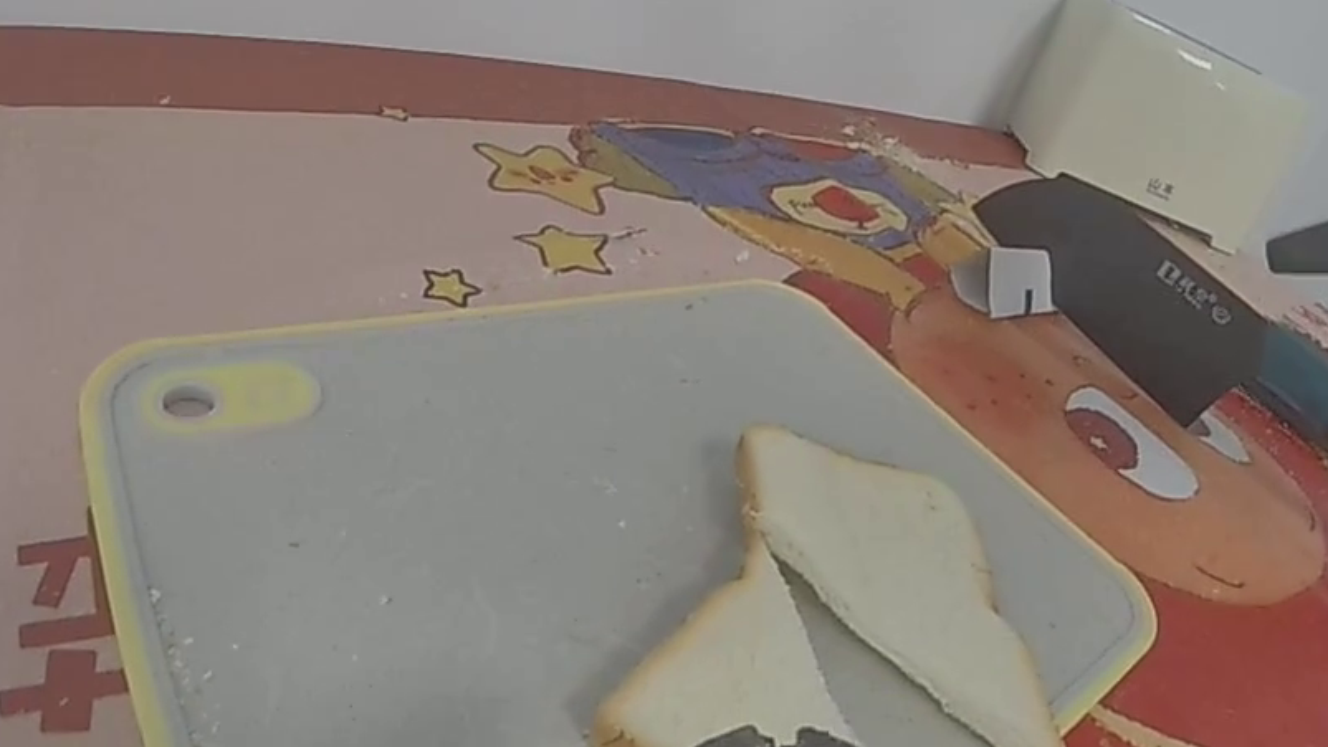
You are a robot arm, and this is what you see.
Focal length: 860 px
Looking at this photo, what's the depth of the bread at column 887, row 544? -> 22.4 centimeters
Longest side of the bread at column 887, row 544 — how long? -> 10.4 centimeters
